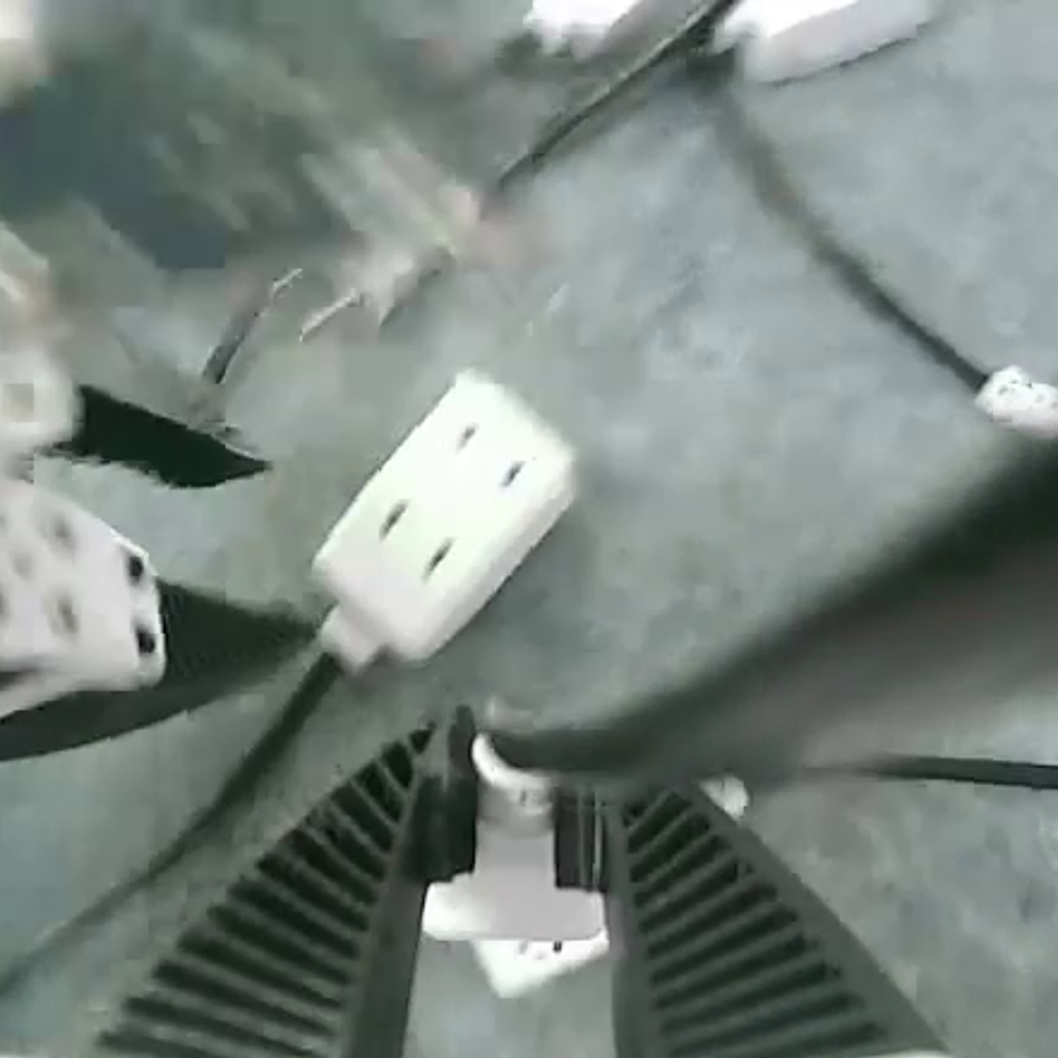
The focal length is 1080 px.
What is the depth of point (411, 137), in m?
0.274
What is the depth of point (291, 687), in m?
0.228
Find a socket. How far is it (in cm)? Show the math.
Position in the image: (447, 517)
Edge pixels: (331, 651), (536, 416)
Span in pixels = √((536 - 331)² + (651 - 416)²) = 312 px
Physical span ≈ 6.5 cm
Distance = focal length · physical span / span in pixels = 1080 · 6.5 / 312 = 22.5 cm
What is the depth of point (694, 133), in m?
0.276
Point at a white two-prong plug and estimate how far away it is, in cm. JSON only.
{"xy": [509, 893], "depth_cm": 12.6}
